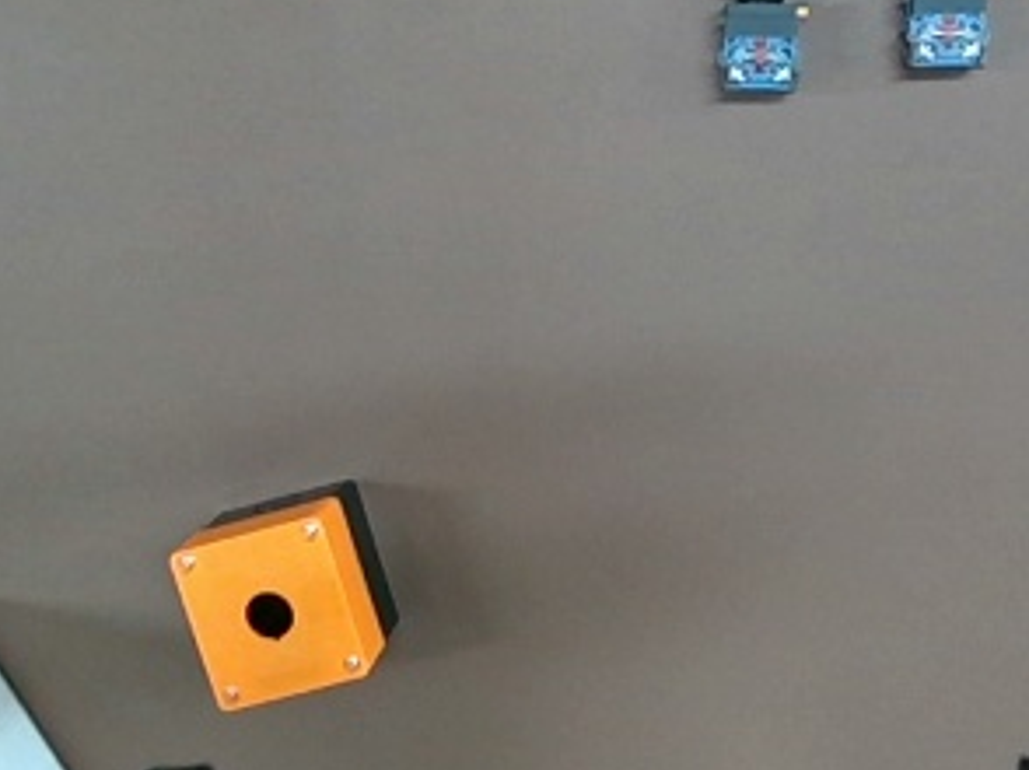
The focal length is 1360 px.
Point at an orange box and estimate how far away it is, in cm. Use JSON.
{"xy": [285, 586], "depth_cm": 60.2}
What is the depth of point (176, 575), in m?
0.603
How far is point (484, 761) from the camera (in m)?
0.679
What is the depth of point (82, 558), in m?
0.665
